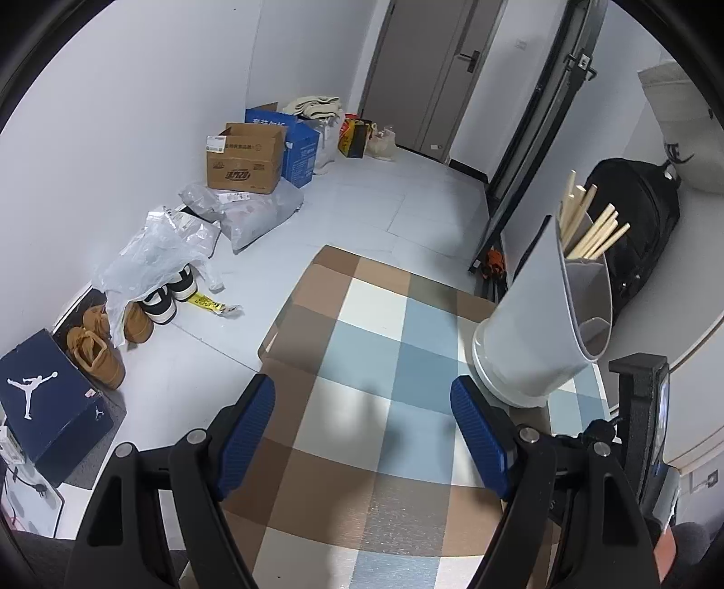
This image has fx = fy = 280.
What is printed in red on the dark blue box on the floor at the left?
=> The figure on it is white, not red.
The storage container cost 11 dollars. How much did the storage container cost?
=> 11 dollars
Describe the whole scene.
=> A gripper with blue-padded fingers reaches over a table covered with a checked cloth in brown, white and blue, where a tilted pale container holds several light-colored sticks. Beyond the table is a light-floored hallway with shoes, plastic bags and boxes along the left wall. A grey door stands at the far end, and a black backpack is on the right.
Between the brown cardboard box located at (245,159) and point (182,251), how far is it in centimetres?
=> 40.0 cm.
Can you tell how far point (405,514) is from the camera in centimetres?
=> 16.0 cm.
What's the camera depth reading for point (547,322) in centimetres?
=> 17.4 cm.
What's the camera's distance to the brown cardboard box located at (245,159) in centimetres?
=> 78.8 cm.
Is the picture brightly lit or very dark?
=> Brightly lit
